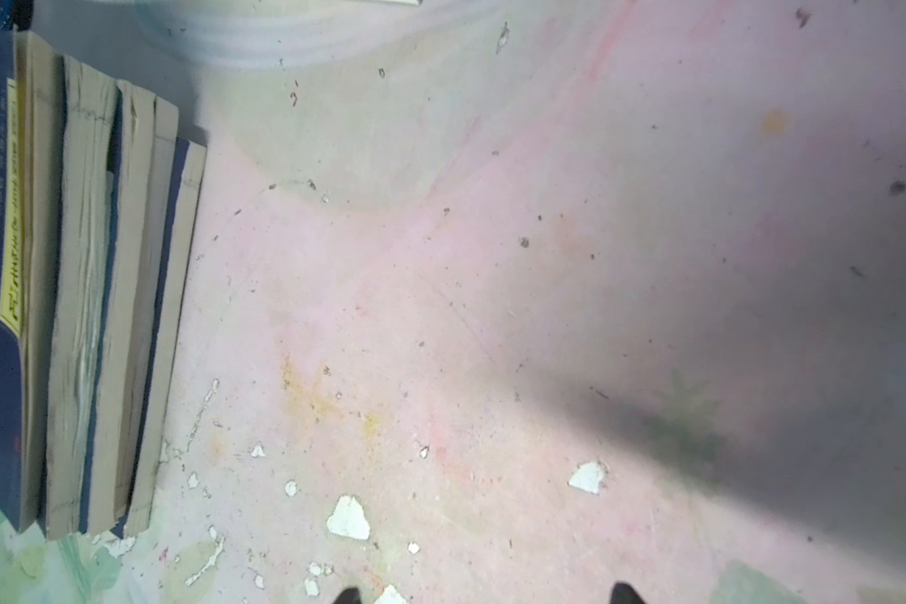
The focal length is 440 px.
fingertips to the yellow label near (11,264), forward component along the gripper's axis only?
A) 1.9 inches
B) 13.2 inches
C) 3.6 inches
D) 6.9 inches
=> C) 3.6 inches
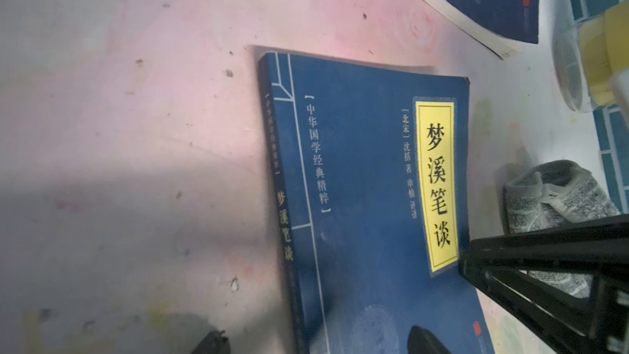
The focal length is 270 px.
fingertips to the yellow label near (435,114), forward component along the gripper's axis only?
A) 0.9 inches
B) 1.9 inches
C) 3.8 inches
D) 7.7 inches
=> C) 3.8 inches
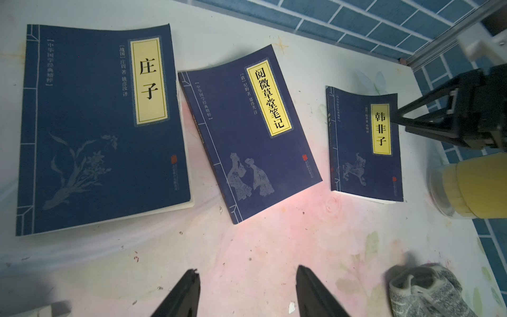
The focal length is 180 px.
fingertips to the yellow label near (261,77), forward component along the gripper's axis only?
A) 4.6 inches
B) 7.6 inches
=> B) 7.6 inches
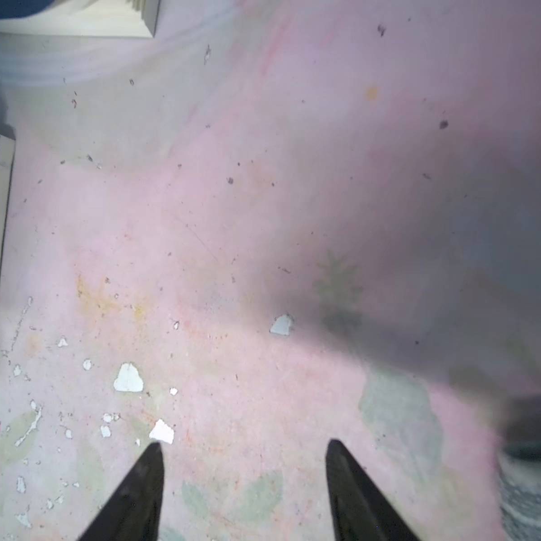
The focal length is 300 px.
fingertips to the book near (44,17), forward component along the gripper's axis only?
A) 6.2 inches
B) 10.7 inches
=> A) 6.2 inches
